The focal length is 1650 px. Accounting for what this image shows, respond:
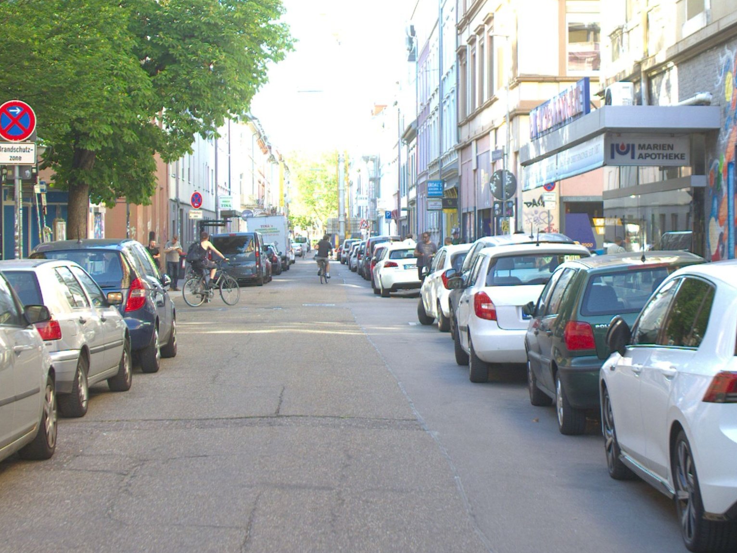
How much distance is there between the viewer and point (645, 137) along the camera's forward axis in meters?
24.1

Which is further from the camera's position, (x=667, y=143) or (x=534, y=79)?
(x=534, y=79)

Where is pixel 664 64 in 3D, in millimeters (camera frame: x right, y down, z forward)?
(4892, -3483, 27294)

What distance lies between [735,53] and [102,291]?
1144 cm

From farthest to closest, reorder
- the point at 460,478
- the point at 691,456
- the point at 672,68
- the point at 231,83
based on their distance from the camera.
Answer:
1. the point at 231,83
2. the point at 672,68
3. the point at 460,478
4. the point at 691,456

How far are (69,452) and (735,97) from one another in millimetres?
13997

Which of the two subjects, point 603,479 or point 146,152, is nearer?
point 603,479

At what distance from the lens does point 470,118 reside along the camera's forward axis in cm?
6840

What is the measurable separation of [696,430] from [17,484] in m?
4.40

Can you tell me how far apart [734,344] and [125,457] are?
16.8 feet

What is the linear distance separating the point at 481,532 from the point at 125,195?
1542 inches

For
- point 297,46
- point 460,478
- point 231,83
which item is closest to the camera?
point 460,478

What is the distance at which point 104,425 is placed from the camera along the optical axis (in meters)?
13.9

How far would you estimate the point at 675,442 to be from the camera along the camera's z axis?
8.85 meters

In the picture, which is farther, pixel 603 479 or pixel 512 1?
pixel 512 1

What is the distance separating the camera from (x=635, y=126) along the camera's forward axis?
76.1ft

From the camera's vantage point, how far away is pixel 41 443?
11182mm

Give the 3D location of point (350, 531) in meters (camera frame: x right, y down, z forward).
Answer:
(-0.09, 1.32, 8.62)

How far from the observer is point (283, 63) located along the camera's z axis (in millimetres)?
42476

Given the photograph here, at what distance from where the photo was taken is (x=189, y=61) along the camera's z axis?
40.1 meters

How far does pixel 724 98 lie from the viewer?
77.8 ft

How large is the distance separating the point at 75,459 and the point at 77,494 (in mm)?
1758

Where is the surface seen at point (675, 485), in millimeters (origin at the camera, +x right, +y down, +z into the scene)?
(1696, 1148, 9132)
